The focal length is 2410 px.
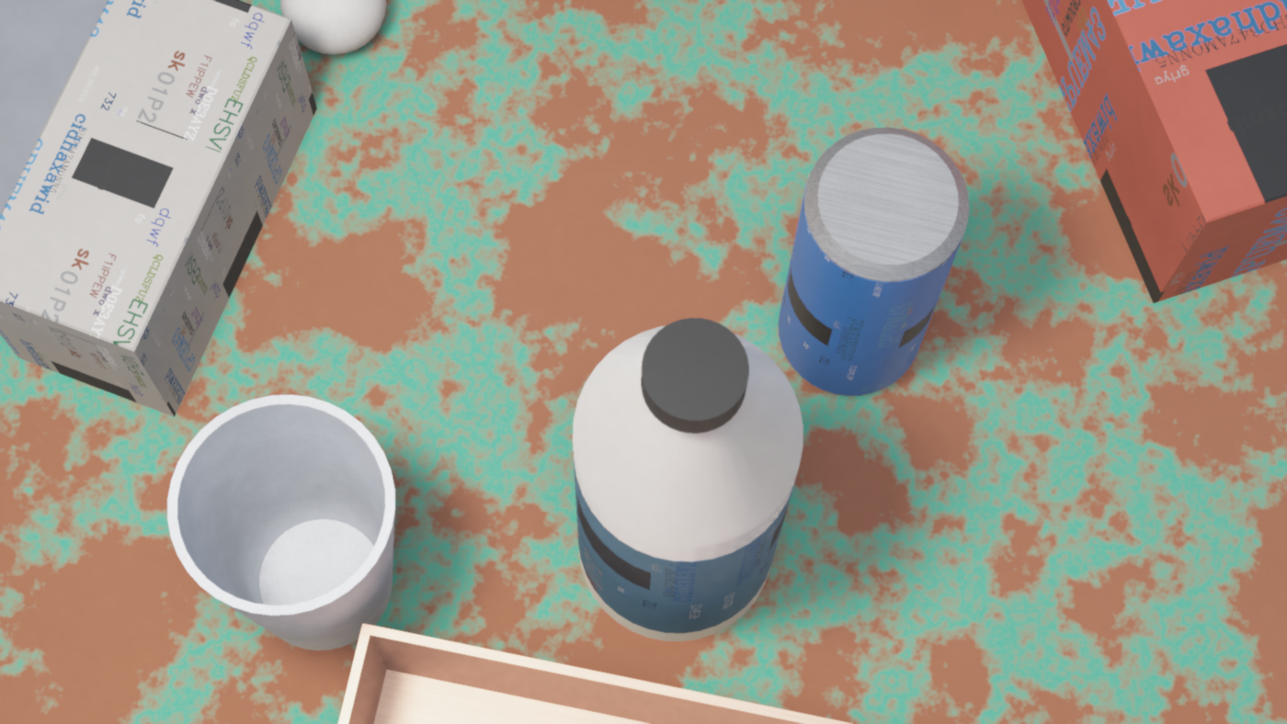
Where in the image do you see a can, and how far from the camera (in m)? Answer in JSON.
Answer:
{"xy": [870, 258], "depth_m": 0.762}

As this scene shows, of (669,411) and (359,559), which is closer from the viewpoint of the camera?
(669,411)

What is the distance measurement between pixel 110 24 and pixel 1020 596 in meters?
0.382

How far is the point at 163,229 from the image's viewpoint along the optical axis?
2.692ft

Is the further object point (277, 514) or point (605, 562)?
point (277, 514)

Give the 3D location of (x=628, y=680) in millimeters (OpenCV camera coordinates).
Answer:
(-5, 104, 789)

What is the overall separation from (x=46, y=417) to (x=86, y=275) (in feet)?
0.292

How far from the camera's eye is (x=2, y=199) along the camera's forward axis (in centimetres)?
161.1

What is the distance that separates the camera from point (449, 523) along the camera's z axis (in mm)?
872

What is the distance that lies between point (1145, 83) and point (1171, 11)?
0.029 meters

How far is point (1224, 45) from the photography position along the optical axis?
0.839 m

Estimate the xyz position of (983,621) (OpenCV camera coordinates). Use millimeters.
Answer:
(122, 93, 864)

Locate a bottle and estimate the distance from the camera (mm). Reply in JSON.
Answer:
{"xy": [683, 477], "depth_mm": 698}

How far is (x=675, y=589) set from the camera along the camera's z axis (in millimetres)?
777

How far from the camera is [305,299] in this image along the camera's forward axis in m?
0.897

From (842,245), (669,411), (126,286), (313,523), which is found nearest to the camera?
(669,411)

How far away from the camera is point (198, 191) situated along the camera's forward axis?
0.825 metres

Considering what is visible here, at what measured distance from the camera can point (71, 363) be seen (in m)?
0.862

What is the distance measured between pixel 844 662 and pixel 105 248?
0.971 ft
